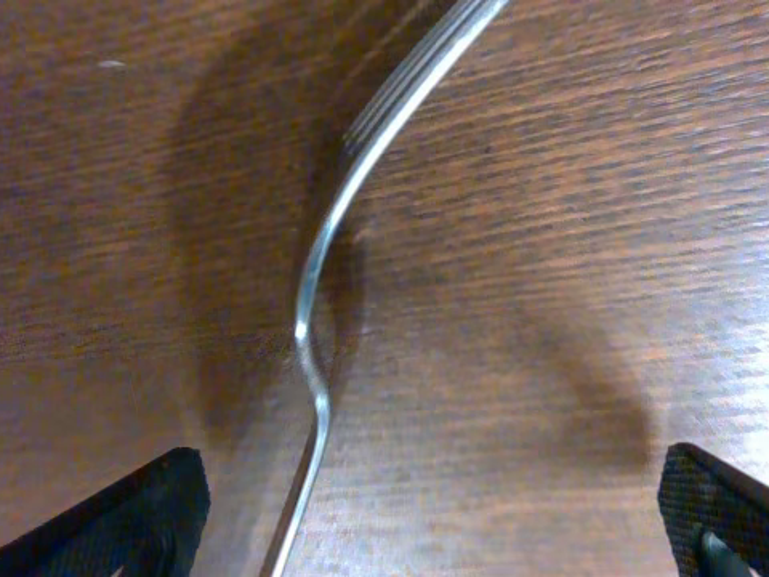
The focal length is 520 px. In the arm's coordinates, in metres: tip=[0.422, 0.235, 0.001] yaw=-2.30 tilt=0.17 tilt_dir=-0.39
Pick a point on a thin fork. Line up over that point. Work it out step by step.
Thin fork: pixel (321, 244)
Where the gripper would land: (435, 447)
Gap right in the picture ≈ -0.020 m
Gap up in the picture ≈ 0.041 m
Picture right, in the arm's axes = (cos(yaw), sin(yaw)) = (cos(-2.30), sin(-2.30)) = (-0.666, -0.746)
Picture up, in the arm's axes = (-sin(yaw), cos(yaw)) = (0.746, -0.666)
Move = gap right × picture right + gap up × picture up = -0.020 × (-0.666, -0.746) + 0.041 × (0.746, -0.666) = (0.044, -0.012) m
New position = tip + move = (0.422, 0.235) + (0.044, -0.012) = (0.466, 0.223) m
Length of the move = √(0.044² + (-0.012)²) = 0.046 m
Lined up already (within 0.02 m)? 0.046 ≥ 0.02, so no
